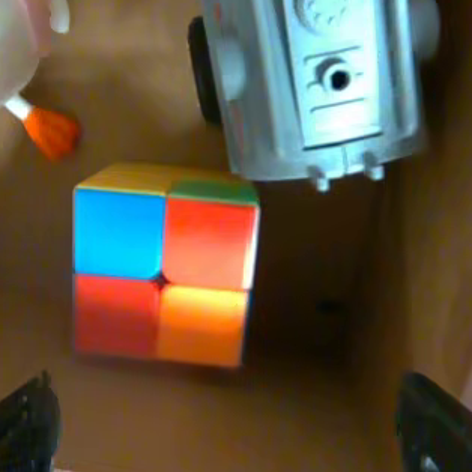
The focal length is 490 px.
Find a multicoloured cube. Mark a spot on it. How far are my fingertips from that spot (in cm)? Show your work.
Where the fingertips would meet: at (214, 403), depth: about 9.5 cm
Multicoloured cube: at (167, 218), depth: about 13.2 cm
Ahead = object depth - fingertip depth = 13.2 - 9.5 = 3.7 cm
Right of the fingertips: about -1.3 cm
Down from the fingertips: about -3.6 cm
Straight-line distance = sqrt(ahead^2 + right^2 + down^2) = sqrt(3.7^2 + (-1.3)^2 + (-3.6)^2) = 5.3 cm
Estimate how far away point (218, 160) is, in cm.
17.5
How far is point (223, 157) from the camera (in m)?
0.175
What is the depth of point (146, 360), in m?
0.149
